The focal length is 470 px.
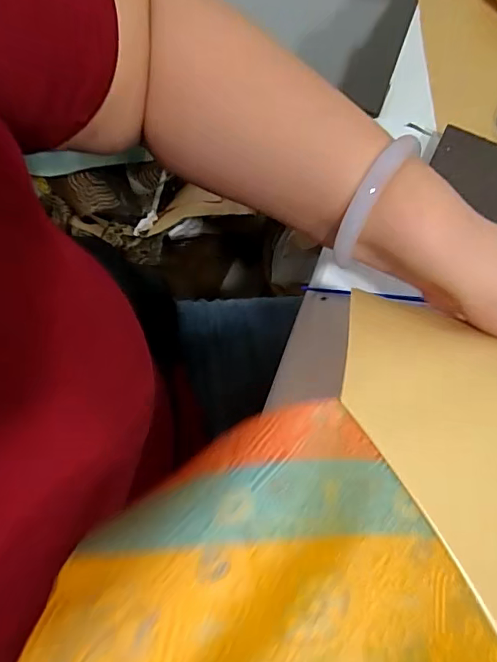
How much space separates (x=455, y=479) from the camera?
0.811ft

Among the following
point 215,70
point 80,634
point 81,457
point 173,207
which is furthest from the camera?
point 173,207

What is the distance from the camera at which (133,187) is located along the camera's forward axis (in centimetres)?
82.6

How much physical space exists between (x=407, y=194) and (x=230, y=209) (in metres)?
0.54

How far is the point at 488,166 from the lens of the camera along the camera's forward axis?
0.38 m

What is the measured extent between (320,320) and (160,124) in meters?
0.18

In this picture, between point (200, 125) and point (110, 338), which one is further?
point (200, 125)

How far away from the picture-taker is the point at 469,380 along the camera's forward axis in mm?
255

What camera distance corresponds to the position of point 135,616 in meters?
0.14

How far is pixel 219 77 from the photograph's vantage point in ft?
0.89

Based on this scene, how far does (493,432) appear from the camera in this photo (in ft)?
0.81

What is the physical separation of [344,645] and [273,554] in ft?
0.15

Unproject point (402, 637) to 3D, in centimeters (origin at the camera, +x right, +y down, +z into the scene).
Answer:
(5.9, 11.7, 16.1)

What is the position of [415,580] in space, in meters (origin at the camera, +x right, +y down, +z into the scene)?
(0.069, 0.102, 0.173)

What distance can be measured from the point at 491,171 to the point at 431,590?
34.1cm

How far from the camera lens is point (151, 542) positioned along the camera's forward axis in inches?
6.19

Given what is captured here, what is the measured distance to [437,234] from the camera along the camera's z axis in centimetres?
24.8

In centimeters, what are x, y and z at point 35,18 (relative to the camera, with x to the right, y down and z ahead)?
(-9.1, -13.5, 23.4)

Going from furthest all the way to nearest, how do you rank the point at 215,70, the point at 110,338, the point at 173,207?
the point at 173,207
the point at 215,70
the point at 110,338

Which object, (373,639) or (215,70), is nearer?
(373,639)

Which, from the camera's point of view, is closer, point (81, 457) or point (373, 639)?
point (373, 639)

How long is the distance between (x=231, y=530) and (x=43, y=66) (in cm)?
22.4

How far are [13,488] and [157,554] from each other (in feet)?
0.23
